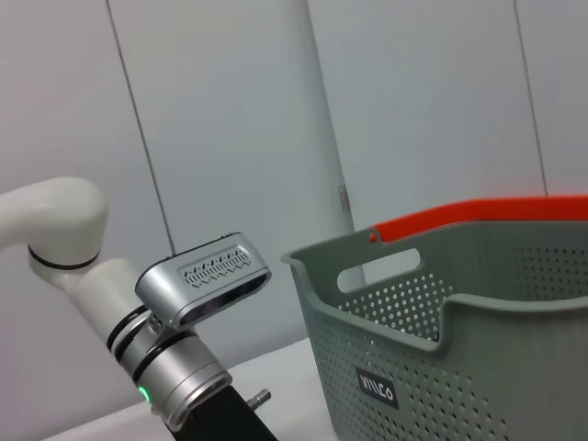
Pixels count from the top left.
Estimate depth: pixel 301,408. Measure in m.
about 0.674 meters
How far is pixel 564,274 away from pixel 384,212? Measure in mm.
about 322 millimeters
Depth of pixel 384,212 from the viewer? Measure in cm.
about 84.3 centimeters
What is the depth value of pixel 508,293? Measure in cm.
about 63.0 centimeters
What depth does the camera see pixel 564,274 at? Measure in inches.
about 22.0 inches
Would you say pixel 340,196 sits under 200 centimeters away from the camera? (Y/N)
Y
